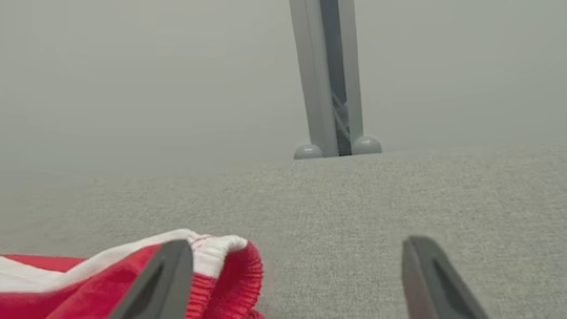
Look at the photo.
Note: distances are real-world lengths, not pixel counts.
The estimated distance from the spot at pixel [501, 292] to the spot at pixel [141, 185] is 260 mm.
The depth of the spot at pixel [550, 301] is 207 mm.
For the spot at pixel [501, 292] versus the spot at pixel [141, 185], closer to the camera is the spot at pixel [501, 292].
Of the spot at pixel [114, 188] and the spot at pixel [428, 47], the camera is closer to the spot at pixel [114, 188].
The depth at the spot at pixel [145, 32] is 637 mm.
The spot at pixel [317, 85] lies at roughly 659 mm from the camera.
